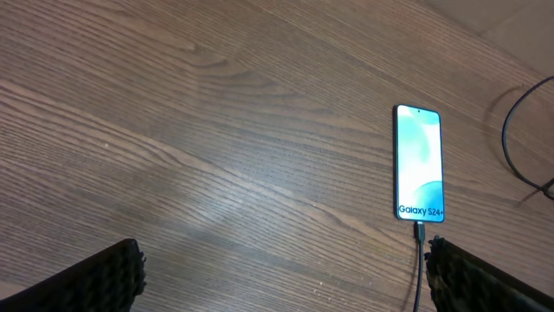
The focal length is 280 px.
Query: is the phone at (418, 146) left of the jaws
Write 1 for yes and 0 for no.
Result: 0
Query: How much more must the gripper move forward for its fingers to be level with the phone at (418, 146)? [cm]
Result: About 28.2 centimetres.
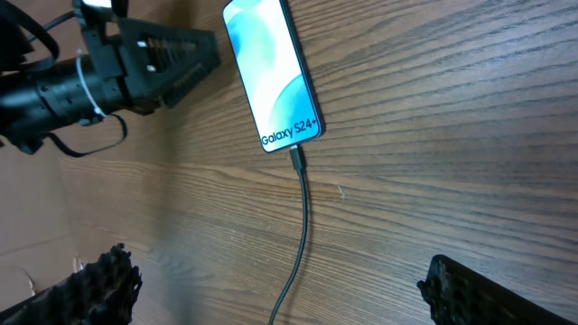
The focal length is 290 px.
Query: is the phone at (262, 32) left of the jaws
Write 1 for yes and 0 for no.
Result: 1
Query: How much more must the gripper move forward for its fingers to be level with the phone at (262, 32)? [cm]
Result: About 22.7 centimetres.
